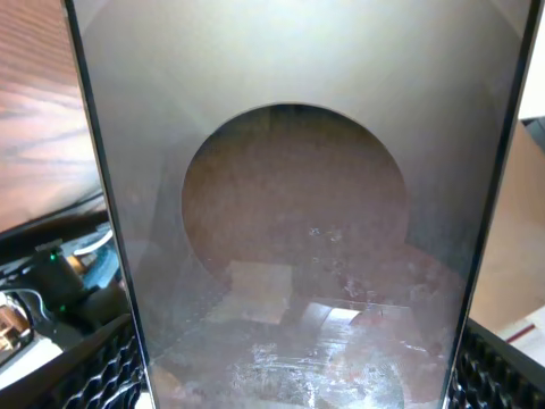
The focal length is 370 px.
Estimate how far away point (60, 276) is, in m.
0.446
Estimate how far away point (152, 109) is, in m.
0.070
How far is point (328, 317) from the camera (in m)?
0.086
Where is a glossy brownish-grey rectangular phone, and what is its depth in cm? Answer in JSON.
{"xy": [303, 118], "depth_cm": 7.0}
